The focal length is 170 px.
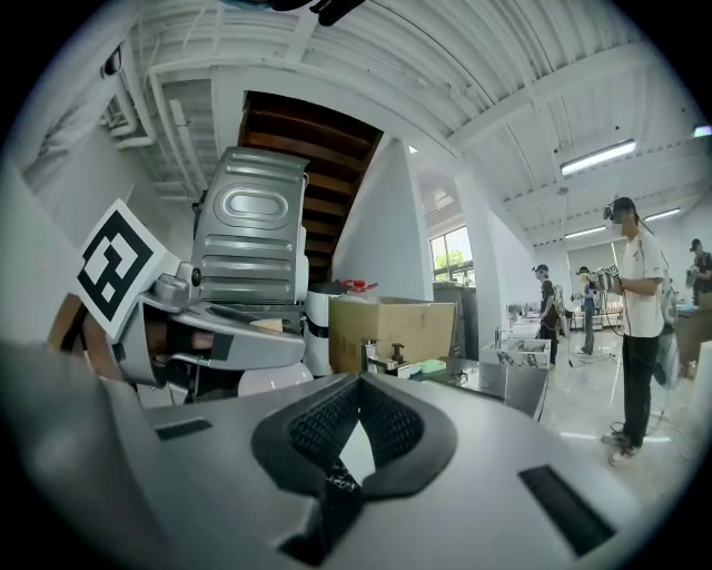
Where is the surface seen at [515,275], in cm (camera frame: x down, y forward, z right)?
(-31.1, 331.1, 393.0)

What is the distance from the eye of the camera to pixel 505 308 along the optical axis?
4.500 ft

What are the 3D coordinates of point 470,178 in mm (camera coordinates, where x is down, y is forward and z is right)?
(-1267, 1534, 1283)

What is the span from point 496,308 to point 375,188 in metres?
1.727

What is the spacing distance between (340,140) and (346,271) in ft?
4.847

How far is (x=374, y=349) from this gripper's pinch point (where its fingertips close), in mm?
474

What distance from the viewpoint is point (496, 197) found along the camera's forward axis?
231.2 centimetres

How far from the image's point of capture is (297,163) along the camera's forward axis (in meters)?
0.806

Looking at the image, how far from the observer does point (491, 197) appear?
2290mm

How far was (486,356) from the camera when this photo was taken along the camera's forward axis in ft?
3.138

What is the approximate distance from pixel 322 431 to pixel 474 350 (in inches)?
85.47

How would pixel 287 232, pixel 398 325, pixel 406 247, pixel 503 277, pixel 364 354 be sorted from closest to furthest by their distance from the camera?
pixel 364 354, pixel 398 325, pixel 287 232, pixel 406 247, pixel 503 277

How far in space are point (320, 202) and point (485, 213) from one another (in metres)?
1.831

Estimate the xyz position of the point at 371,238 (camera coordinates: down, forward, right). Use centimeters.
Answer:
(-50.6, 168.7, 12.1)

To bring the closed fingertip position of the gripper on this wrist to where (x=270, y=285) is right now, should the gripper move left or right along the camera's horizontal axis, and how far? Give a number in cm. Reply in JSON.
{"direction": "left", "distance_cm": 38.7}

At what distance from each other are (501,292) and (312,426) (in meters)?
1.885

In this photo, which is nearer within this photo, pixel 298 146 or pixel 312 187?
pixel 298 146

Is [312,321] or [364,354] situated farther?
[312,321]

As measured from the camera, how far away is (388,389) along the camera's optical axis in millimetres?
83

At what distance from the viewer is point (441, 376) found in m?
0.580

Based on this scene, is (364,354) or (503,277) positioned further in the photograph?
(503,277)

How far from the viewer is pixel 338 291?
1.529 m

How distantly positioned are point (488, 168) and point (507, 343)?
7.693 ft

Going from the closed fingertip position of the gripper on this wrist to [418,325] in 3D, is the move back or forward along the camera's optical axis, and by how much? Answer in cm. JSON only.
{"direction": "forward", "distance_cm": 60.3}

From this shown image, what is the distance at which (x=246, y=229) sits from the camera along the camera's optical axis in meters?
0.657

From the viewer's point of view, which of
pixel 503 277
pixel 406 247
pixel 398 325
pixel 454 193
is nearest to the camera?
pixel 398 325

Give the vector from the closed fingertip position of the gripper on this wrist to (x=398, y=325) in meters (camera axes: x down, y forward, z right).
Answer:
(0.100, 0.551, 0.166)
